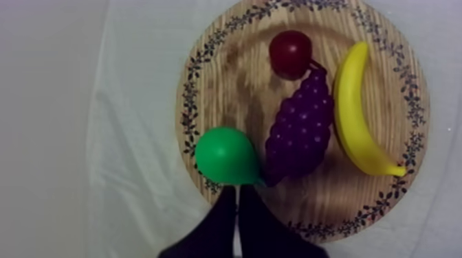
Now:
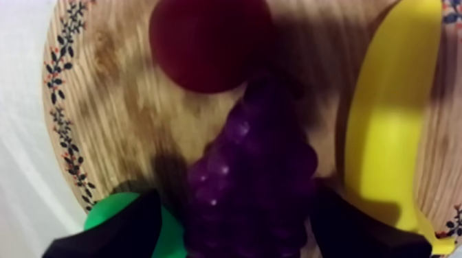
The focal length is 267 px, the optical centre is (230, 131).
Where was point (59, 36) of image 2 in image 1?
[205, 44]
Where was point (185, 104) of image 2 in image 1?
[269, 85]
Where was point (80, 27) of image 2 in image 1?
[221, 42]
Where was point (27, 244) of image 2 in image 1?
[82, 210]
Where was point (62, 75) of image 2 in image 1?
[202, 64]
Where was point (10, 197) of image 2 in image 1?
[90, 162]
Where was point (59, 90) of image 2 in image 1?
[196, 72]
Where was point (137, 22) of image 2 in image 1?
[252, 46]
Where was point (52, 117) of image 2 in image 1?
[184, 87]
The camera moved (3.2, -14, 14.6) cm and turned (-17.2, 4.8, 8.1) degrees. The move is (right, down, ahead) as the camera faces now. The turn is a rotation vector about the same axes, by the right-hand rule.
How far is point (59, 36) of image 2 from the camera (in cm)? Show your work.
Match in image 1: (205, 44)
Lens distortion: too large to triangulate
Estimated depth ~ 14.4 cm
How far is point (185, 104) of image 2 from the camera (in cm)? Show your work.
Match in image 1: (269, 85)
Lens distortion: small
Corrected for the turn = (269, 85) rotated by (17.2, -4.8, -8.1) degrees = (236, -8)
Shift in y = -8 - 104 = -112 px
Pixels from centre = -8 - 131 = -139 px
Depth = (focal length * move down - pixels from centre * move ahead) / shift = (267 * (-14) - (-139) * 14.6) / (-112) = (-3738 - (-2029.4)) / (-112) = -1708.6 / (-112) = 15.3 cm
